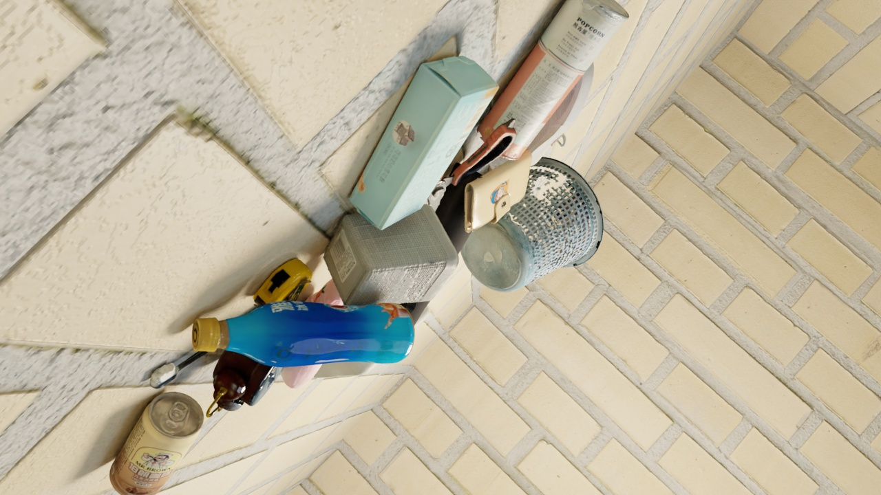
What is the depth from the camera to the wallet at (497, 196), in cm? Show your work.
Opposite edges: (528, 151), (466, 232)
Physical span across the view ≈ 13.6 cm
Apparent span = √((528 - 466)² + (232 - 151)²) = 102 px
Focal length ≈ 630 px
Depth = focal length × physical span / apparent span = 630 × 13.6 / 102 = 84.0 cm
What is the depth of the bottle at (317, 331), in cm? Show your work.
Opposite edges: (192, 334), (414, 334)
Physical span across the view ≈ 21.9 cm
Apparent span = 414 - 192 = 222 px
Depth = focal length × physical span / apparent span = 630 × 21.9 / 222 = 62.1 cm
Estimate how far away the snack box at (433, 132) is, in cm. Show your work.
Opposite edges: (473, 60), (369, 222)
Physical span across the view ≈ 18.7 cm
Apparent span = √((473 - 369)² + (222 - 60)²) = 193 px
Depth = focal length × physical span / apparent span = 630 × 18.7 / 193 = 61.0 cm
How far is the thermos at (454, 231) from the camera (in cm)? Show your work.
Opposite edges: (469, 173), (418, 320)
Physical span across the view ≈ 21.9 cm
Apparent span = √((469 - 418)² + (320 - 173)²) = 156 px
Depth = focal length × physical span / apparent span = 630 × 21.9 / 156 = 88.4 cm
